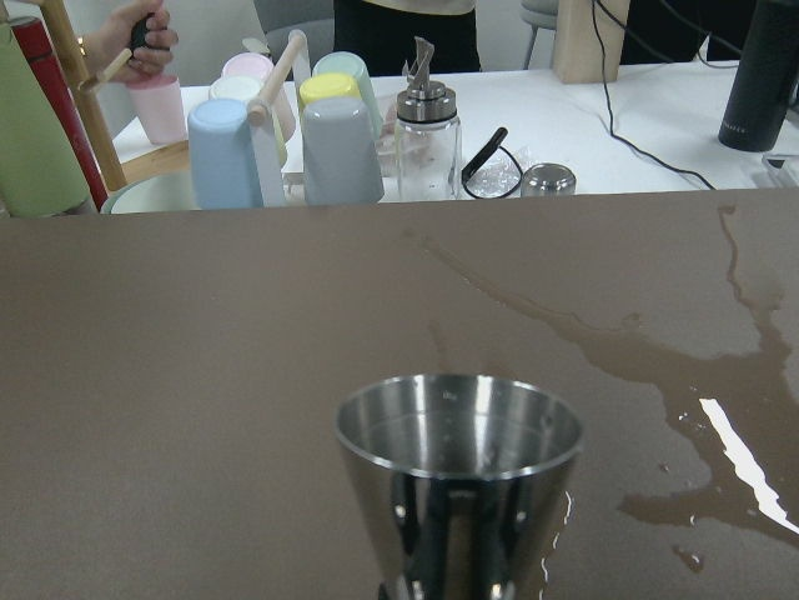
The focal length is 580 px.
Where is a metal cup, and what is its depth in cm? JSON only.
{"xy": [461, 480], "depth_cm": 16.3}
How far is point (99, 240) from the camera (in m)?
0.443
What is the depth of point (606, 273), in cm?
38.4
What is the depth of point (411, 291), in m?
0.377
